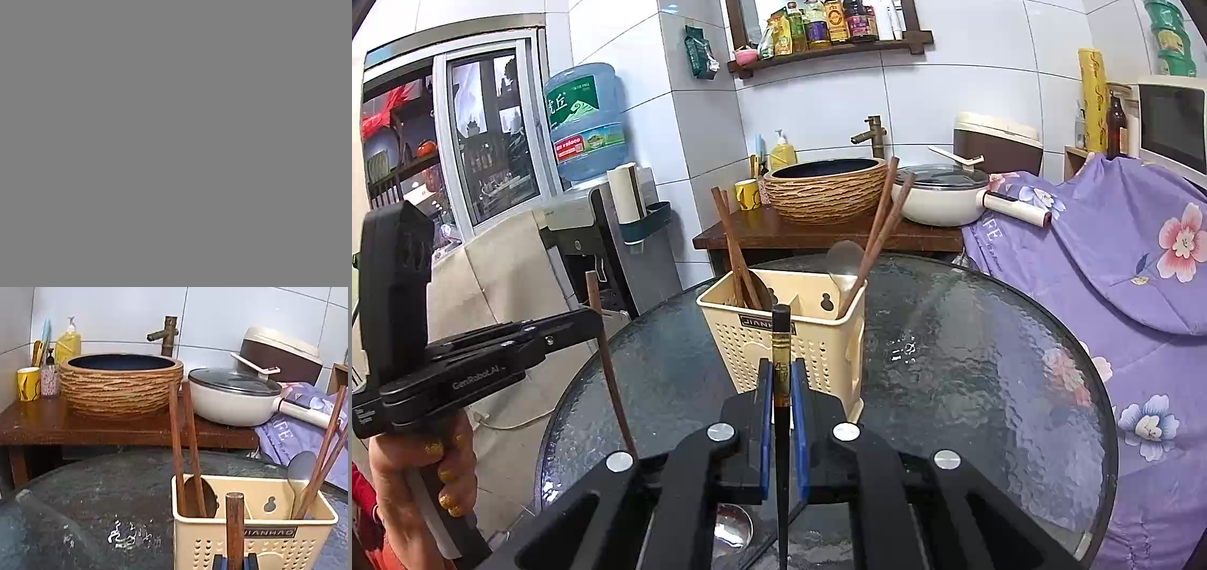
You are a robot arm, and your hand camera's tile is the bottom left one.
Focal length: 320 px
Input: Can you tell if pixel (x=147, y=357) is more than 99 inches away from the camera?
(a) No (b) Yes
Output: (a) No
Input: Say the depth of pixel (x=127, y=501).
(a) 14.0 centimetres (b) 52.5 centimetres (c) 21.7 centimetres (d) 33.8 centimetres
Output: (b) 52.5 centimetres
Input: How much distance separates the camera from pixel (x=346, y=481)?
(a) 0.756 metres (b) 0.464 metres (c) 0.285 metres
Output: (a) 0.756 metres
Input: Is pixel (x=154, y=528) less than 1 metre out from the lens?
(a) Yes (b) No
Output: (a) Yes
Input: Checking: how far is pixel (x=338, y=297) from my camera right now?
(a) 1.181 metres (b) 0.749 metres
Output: (a) 1.181 metres
